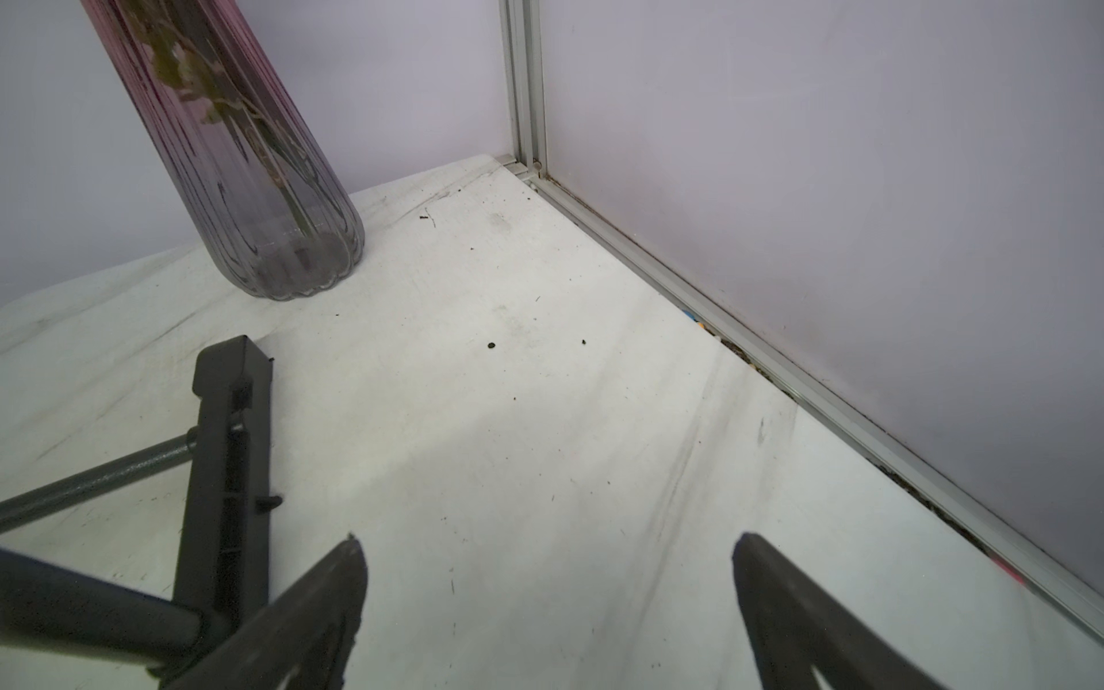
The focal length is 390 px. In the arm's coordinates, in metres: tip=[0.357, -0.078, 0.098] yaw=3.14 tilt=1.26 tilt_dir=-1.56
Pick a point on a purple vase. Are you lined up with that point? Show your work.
Purple vase: pixel (266, 199)
Where the gripper would land, going straight down: (558, 637)
Gap right in the image ≈ -0.186 m
Gap up in the image ≈ 0.206 m
Image right, in the arm's axes = (cos(yaw), sin(yaw)) = (cos(3.14), sin(3.14)) = (-1.000, 0.002)
Image up, in the arm's axes = (-sin(yaw), cos(yaw)) = (-0.002, -1.000)
Move = gap right × image right + gap up × image up = -0.186 × (-1.000, 0.002) + 0.206 × (-0.002, -1.000) = (0.186, -0.206) m
New position = tip + move = (0.357, -0.078) + (0.186, -0.206) = (0.543, -0.284) m
Length of the move = √(0.186² + (-0.206)²) = 0.278 m
Lined up (within 0.02 m)? 0.278 ≥ 0.02, so no
